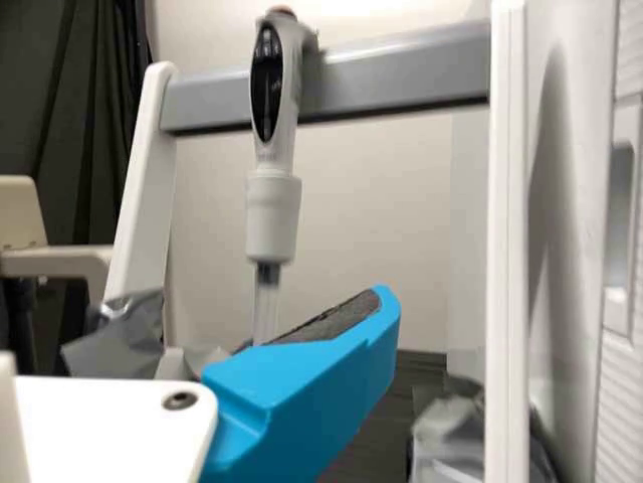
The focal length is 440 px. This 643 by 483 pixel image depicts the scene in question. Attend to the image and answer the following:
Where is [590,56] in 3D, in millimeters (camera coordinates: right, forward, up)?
(140, 232, 97)

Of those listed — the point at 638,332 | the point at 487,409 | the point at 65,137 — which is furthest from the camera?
the point at 65,137

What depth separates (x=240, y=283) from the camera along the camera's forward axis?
115.8 centimetres

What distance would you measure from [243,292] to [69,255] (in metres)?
0.82

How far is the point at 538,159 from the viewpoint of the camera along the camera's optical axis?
29.8 centimetres

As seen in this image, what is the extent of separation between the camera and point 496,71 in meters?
0.25

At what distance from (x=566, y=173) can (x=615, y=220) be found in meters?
0.06

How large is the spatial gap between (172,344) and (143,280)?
3.312 ft

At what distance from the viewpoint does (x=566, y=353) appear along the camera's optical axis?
25.9 cm

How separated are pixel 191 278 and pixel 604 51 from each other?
3.739 feet

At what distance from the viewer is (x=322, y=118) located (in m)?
0.31

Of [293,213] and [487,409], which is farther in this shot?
[293,213]

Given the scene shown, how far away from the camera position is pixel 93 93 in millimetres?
1021

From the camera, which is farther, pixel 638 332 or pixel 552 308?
pixel 552 308

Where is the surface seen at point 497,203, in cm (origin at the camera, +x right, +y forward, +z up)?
(9.5, 23.8, 2.1)

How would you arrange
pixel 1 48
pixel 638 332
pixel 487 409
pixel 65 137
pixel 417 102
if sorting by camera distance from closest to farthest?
pixel 638 332, pixel 487 409, pixel 417 102, pixel 1 48, pixel 65 137

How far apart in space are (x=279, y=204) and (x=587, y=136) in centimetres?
17.3

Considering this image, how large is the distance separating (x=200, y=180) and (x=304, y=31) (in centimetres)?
93.4

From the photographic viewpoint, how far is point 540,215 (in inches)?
11.63

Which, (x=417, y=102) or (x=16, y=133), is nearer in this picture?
(x=417, y=102)

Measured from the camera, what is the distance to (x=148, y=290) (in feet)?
1.14

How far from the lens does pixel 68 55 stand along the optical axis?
0.94 meters

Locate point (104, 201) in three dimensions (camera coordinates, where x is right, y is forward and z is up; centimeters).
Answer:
(-51.7, 105.8, 9.7)
